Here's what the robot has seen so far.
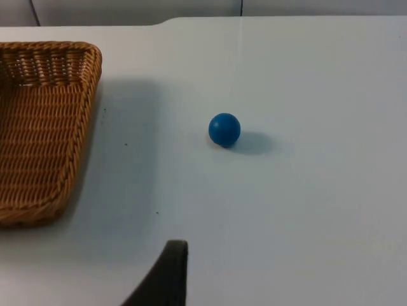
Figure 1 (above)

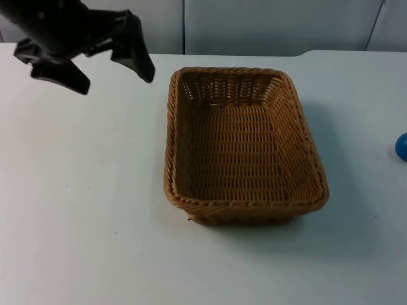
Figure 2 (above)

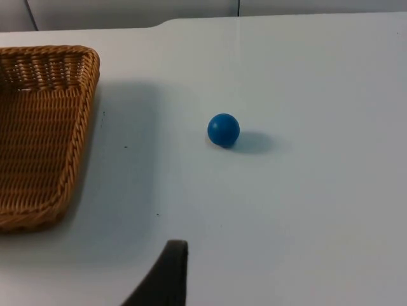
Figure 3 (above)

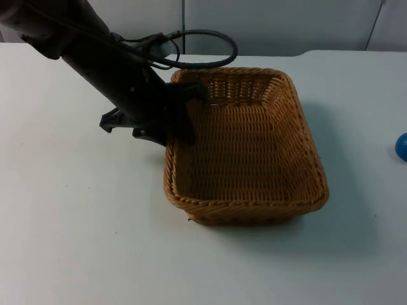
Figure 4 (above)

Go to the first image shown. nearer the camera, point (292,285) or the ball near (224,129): point (292,285)
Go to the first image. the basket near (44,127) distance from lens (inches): 20.7
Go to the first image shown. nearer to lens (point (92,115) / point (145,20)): point (92,115)
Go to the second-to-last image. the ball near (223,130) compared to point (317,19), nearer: ball near (223,130)
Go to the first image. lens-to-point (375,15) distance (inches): 30.2
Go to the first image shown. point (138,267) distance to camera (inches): 16.0
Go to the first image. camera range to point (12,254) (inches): 16.4
